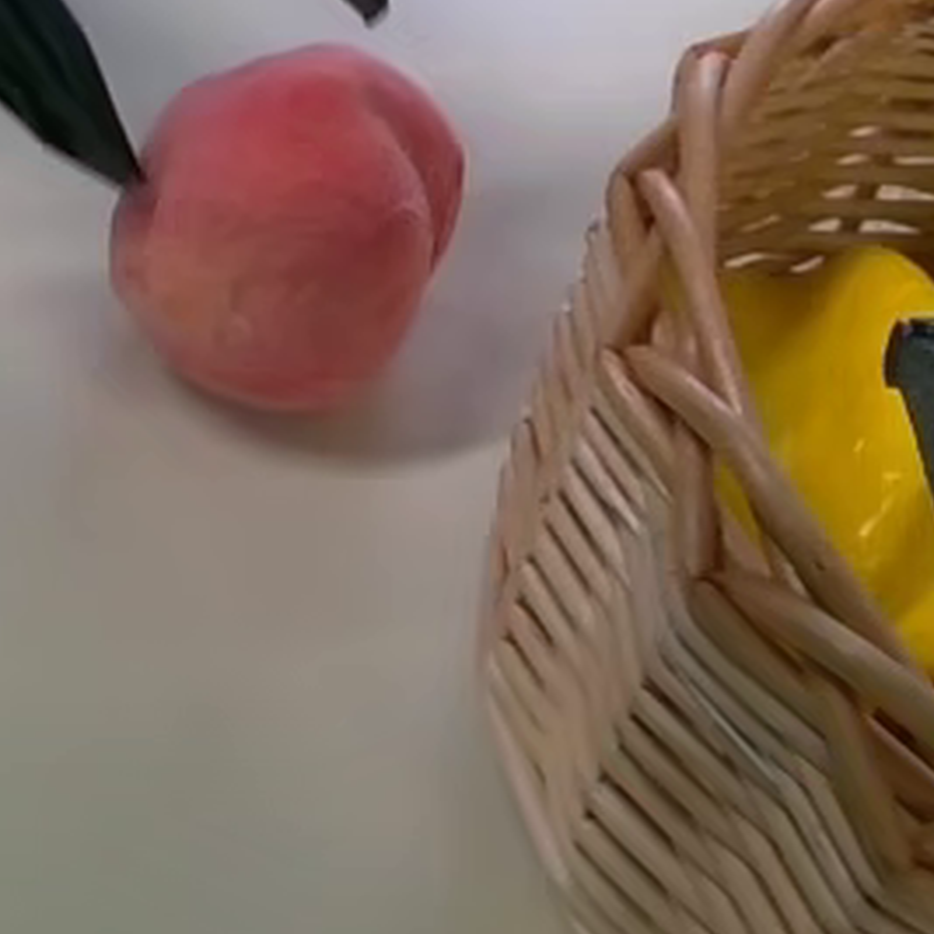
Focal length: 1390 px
### what is distance between the round tan wicker basket near 816,886 and the peach near 288,222
Spell it out.
thirteen centimetres

### Is it the round tan wicker basket near 816,886 or the peach near 288,222 that's farther from the camera?
the peach

### Measured side to side, is the peach near 288,222 larger than 9.7 centimetres? True or false?
false

